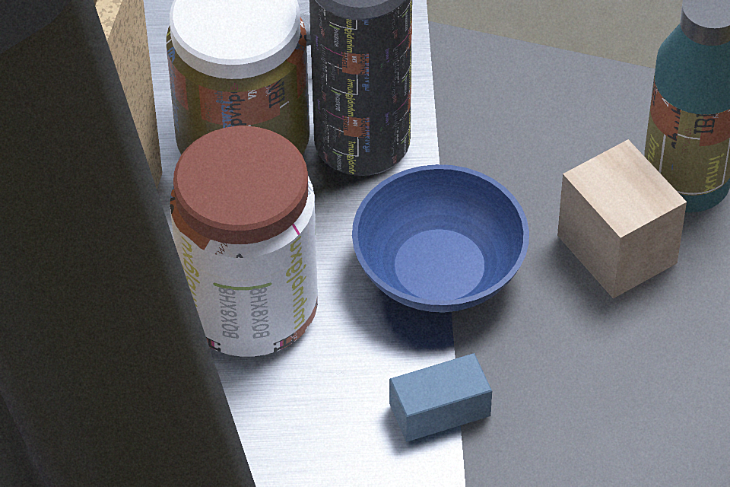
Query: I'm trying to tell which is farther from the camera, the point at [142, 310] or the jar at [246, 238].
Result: The jar at [246, 238] is the farther one.
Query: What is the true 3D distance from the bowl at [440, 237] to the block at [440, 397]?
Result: Close to 12 cm.
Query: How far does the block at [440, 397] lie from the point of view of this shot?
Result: Estimated at 127 cm.
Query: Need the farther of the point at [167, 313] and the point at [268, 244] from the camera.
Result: Probably the point at [268, 244].
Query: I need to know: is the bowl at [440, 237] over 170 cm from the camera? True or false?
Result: false
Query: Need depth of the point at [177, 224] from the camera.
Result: Its depth is about 125 cm.
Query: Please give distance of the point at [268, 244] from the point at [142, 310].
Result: Looks like 50 cm.
